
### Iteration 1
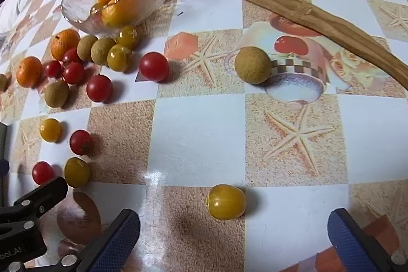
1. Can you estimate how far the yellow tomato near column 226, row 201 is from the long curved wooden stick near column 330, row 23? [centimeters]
16.0

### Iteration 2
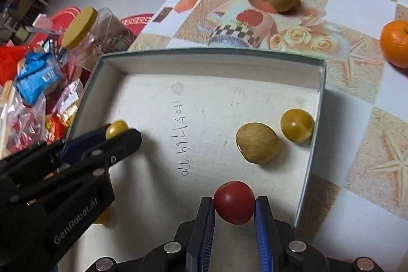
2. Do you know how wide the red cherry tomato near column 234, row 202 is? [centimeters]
2.2
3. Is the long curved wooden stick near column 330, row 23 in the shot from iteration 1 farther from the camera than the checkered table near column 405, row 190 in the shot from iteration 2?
yes
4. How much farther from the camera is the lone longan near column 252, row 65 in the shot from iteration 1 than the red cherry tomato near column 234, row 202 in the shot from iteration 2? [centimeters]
2.6
